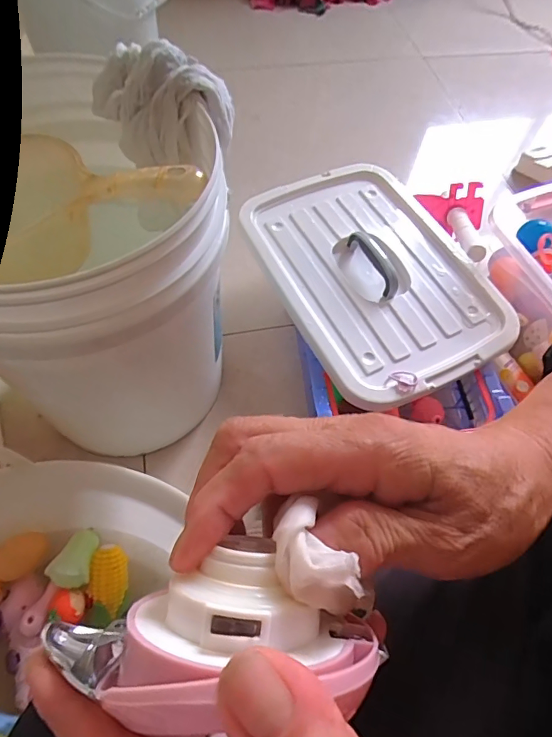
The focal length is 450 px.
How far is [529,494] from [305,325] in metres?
0.46

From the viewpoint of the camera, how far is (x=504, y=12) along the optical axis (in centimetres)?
116.6

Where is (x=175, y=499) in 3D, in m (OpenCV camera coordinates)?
(-0.103, 0.133, 0.462)

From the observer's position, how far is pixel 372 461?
0.15 meters

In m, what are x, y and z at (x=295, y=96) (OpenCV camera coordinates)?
(0.044, -0.618, 1.032)

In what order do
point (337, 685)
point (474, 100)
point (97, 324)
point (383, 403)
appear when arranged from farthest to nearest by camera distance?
point (474, 100)
point (383, 403)
point (97, 324)
point (337, 685)

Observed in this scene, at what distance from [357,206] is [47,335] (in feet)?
1.77

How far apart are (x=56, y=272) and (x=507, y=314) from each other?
585 millimetres

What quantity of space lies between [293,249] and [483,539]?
0.57m

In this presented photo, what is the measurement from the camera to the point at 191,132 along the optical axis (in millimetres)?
444

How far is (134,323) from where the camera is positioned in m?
0.37

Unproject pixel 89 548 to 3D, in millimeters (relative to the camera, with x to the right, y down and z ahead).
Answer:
(-205, 198, 497)

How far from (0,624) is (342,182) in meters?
0.74

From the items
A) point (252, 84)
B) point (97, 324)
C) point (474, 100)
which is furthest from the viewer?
point (474, 100)

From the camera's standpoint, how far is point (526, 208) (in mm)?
694

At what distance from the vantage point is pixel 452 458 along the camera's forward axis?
0.519ft

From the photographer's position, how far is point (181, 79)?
0.40 metres

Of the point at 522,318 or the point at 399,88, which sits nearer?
the point at 522,318

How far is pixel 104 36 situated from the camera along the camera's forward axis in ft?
2.72

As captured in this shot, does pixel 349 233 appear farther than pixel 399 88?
No

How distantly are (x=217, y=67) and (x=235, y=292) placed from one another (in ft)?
2.48

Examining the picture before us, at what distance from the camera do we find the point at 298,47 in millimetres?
1053

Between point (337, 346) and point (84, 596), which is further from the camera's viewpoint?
point (337, 346)
